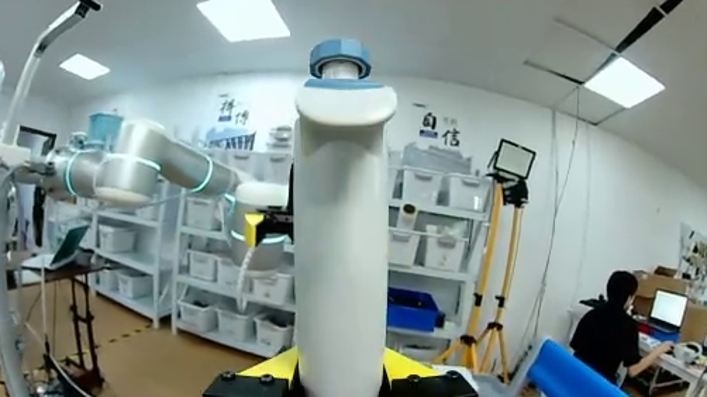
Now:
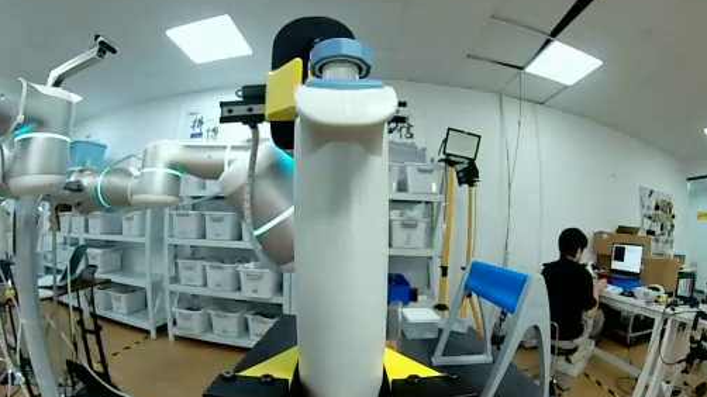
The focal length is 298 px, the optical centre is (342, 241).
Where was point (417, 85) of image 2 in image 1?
[466, 89]
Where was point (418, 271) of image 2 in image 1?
[449, 294]
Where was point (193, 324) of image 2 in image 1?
[198, 320]
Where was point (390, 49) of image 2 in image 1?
[442, 46]
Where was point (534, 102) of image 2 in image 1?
[588, 121]
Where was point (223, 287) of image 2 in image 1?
[233, 286]
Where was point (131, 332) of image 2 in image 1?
[134, 319]
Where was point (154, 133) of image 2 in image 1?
[185, 112]
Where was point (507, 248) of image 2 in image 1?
[545, 279]
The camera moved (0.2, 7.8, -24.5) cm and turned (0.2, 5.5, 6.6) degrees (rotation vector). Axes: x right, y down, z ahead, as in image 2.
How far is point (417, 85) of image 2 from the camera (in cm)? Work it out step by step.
Match in image 1: (466, 89)
Lens distortion: too large to triangulate
Depth ≈ 266.5 cm
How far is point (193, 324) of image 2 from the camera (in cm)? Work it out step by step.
Match in image 1: (198, 320)
Lens distortion: too large to triangulate
Depth ≈ 228.8 cm
